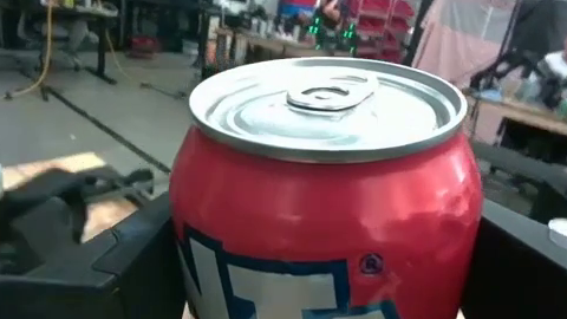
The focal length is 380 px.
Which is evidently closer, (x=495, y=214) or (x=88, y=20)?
(x=495, y=214)

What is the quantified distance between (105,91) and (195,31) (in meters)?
1.847

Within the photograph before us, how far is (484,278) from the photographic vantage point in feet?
0.267

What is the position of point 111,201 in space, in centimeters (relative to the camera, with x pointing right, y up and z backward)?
(-29.8, -7.2, -67.3)

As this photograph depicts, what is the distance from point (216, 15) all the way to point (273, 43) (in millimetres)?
1133

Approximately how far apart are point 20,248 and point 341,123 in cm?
18.2

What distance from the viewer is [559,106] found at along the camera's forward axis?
90.71 inches

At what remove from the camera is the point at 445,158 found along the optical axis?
65 millimetres

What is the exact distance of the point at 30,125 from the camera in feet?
9.260

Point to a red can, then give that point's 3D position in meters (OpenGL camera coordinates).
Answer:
(320, 221), at (0.006, -0.009, -0.058)

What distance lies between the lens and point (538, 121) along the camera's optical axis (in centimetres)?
221.2

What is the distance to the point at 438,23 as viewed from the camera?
4185mm

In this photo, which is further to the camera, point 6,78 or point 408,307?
point 6,78

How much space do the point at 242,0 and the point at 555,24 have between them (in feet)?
9.894

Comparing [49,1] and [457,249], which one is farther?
[49,1]

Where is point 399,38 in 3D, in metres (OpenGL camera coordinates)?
(1.847, 1.924, -5.938)

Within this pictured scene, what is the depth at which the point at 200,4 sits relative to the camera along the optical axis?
4809 millimetres

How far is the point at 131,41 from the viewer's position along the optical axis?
16.381 feet
